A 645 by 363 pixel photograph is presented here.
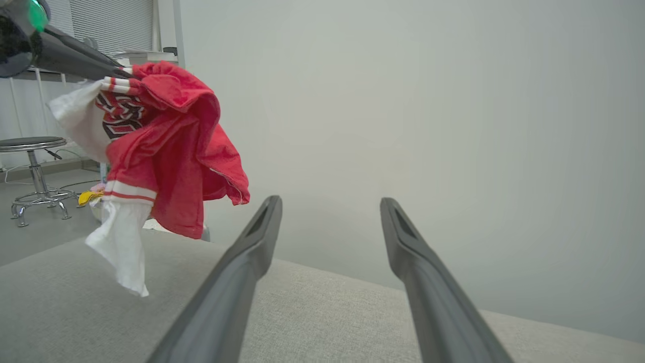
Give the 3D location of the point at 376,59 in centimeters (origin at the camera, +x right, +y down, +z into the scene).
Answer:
(11.1, -24.2, 49.0)

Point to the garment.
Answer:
[171,150]

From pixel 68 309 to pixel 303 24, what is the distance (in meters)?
0.62

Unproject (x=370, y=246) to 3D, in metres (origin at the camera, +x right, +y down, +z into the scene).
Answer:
(0.120, 0.161, 0.602)

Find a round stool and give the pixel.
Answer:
[33,144]

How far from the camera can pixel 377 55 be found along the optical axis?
48.7 cm

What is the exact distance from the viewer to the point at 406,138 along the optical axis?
50.7 cm

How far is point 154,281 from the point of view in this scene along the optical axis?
356 millimetres

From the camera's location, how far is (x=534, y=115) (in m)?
0.41

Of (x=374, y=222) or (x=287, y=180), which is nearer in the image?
(x=374, y=222)

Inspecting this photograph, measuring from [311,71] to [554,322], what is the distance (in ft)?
2.40

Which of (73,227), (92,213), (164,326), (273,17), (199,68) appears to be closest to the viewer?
(164,326)

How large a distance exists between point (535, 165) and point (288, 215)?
542 millimetres

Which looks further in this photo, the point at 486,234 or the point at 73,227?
the point at 73,227

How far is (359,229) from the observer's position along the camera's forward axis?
0.60m

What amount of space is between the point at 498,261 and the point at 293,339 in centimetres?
45.4

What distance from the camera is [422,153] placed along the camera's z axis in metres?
0.50

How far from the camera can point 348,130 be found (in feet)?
1.80

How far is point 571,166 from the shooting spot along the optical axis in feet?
1.35
